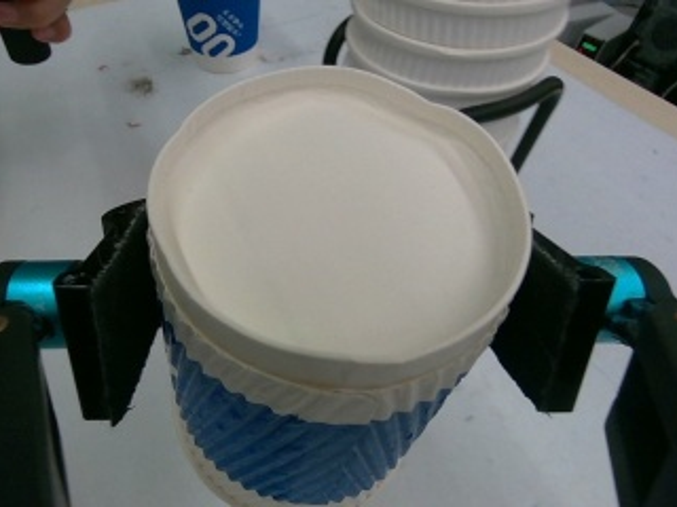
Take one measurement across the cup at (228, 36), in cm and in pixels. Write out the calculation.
Physical size ≈ 5.9 cm
Endpoints: (187, 36), (257, 36)
Apparent size = 257 - 187 = 70 px
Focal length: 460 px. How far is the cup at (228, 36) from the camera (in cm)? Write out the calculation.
Distance from the camera = focal length * physical size / apparent size = 460 * 5.9 / 70 = 38.8 cm
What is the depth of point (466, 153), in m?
0.09
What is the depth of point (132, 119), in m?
0.37
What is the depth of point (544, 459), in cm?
20.8
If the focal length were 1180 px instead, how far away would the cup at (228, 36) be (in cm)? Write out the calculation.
Distance from the camera = focal length * physical size / apparent size = 1180 * 5.9 / 70 = 99.5 cm
